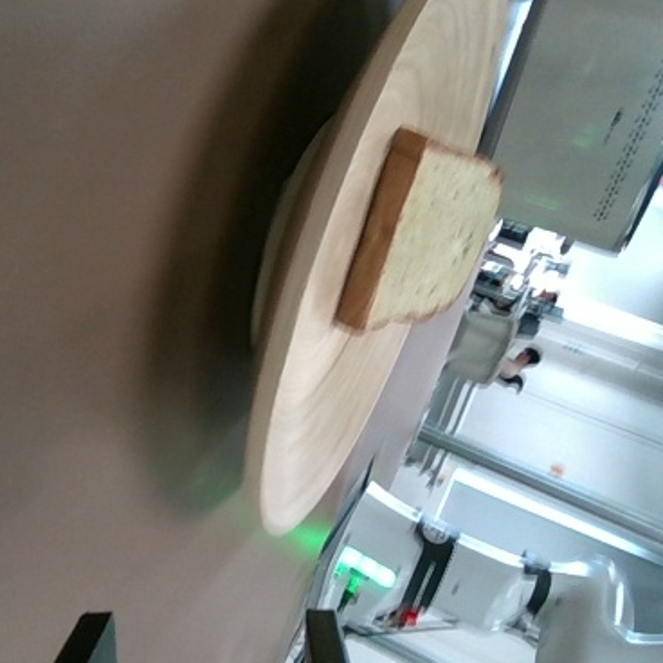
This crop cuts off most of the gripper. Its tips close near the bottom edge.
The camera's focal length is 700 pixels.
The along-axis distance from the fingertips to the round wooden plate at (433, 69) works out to 7.6 inches.
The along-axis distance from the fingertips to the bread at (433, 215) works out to 7.7 inches.
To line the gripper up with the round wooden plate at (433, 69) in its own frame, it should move 3.8 inches right and 7.9 inches up.
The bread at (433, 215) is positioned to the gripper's right.
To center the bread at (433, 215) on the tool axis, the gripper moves 3.9 inches right and 5.1 inches up.
